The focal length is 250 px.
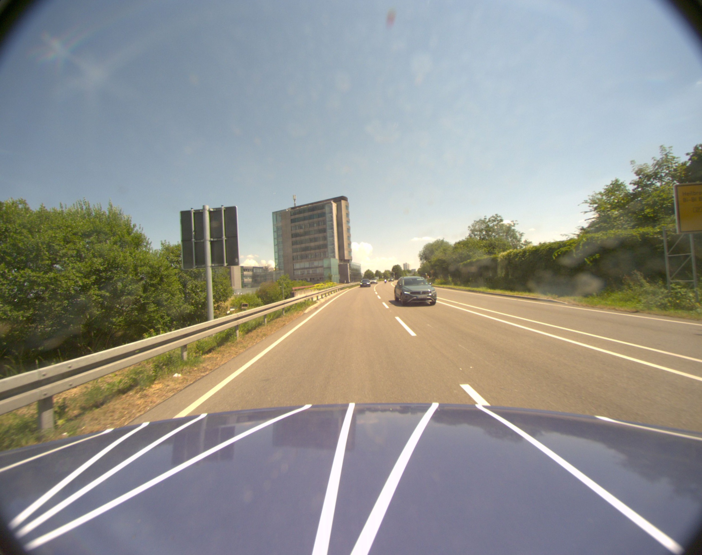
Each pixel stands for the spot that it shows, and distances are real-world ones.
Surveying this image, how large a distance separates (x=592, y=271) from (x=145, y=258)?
2391 centimetres

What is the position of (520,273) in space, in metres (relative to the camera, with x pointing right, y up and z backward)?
(12.92, 0.49, -18.97)

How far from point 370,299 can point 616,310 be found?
43.6 feet

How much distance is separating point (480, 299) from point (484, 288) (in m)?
7.29

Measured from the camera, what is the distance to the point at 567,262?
45.6ft

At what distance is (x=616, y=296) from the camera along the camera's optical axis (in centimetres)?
1135

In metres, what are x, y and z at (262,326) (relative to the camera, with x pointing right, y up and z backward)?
(-3.07, -1.55, -8.39)

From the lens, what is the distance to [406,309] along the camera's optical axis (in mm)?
12523

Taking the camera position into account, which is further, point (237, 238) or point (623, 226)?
point (623, 226)

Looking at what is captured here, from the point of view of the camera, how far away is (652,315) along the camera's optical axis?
8564 millimetres

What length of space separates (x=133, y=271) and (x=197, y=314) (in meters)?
9.76

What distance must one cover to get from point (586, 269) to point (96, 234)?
83.5ft

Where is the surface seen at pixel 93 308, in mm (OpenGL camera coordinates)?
(-11600, -1264, -11047)

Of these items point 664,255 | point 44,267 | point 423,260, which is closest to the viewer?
point 44,267

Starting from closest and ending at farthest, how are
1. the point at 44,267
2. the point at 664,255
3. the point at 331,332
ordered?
the point at 331,332 < the point at 44,267 < the point at 664,255

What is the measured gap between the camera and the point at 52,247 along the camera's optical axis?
8.90m

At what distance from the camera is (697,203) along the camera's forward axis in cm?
863

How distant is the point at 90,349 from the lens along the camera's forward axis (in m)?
13.4

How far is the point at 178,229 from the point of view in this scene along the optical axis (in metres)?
8.29

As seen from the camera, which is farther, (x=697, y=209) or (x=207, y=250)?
(x=697, y=209)

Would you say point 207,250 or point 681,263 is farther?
point 681,263

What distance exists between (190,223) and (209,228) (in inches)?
25.9

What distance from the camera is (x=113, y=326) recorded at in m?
13.5
